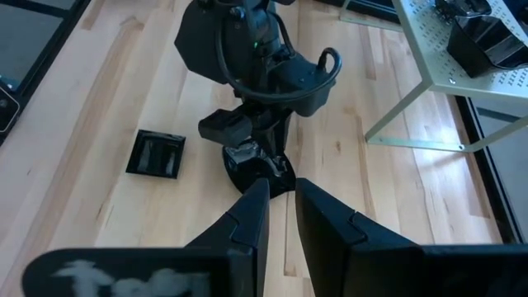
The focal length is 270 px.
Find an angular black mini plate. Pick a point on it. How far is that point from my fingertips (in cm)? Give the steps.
Where the fingertips would meet: at (288, 192), depth ≈ 10.9 cm
Angular black mini plate: at (154, 160), depth ≈ 34.5 cm
Forward = object depth − fingertip depth = 34.5 − 10.9 = 23.6 cm
Right of the fingertips ≈ -15.0 cm
Down from the fingertips ≈ -0.1 cm
Straight-line distance = √(forward² + right² + down²) = √(23.6² + (-15.0)² + (-0.1)²) = 28.0 cm
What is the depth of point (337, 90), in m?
0.489
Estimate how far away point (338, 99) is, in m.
0.479
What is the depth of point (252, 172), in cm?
36.4
